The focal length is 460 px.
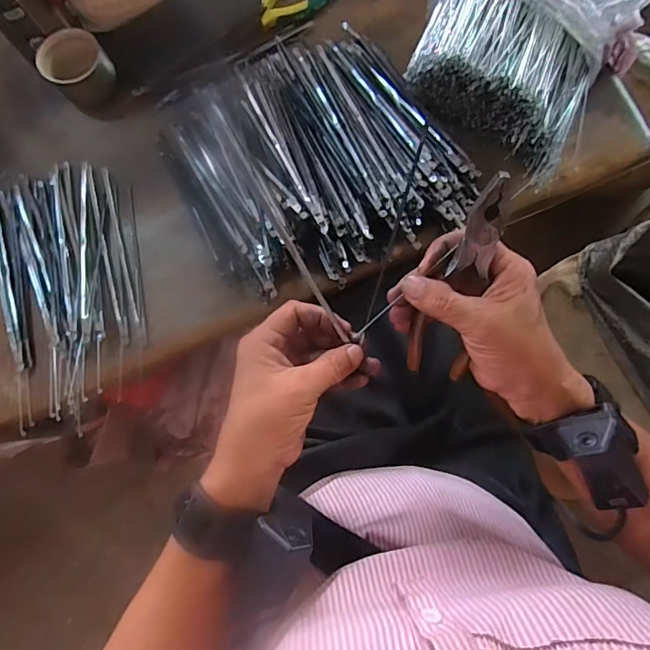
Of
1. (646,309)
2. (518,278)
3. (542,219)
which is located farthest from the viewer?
(542,219)

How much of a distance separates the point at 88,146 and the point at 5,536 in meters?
1.005

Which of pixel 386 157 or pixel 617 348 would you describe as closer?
pixel 386 157

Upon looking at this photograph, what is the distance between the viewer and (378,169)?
421 mm

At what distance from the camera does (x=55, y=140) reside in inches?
19.90

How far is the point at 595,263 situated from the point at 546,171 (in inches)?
6.11

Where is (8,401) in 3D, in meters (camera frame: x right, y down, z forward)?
(-0.306, 0.073, 0.463)

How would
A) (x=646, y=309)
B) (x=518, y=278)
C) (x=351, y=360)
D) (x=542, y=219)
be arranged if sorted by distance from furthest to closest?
(x=542, y=219), (x=646, y=309), (x=351, y=360), (x=518, y=278)

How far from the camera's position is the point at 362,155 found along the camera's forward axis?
0.425 meters

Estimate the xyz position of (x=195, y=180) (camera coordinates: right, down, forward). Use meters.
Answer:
(-0.132, -0.149, 0.474)

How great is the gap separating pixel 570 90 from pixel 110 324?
1.655ft

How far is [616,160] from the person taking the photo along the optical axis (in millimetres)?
471

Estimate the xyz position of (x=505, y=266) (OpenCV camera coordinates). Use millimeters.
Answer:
(115, -38, 288)

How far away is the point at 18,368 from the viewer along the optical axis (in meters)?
0.459

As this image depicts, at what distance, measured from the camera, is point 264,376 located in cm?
30.6

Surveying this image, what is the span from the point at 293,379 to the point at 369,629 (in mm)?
144

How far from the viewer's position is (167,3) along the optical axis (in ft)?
1.699

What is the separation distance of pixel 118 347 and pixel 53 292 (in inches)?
3.24

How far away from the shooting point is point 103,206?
48.3 centimetres

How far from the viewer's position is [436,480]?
41.6cm

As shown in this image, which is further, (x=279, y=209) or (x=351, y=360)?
(x=279, y=209)

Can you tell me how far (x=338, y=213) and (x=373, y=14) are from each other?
0.910 ft

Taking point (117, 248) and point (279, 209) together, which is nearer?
point (279, 209)
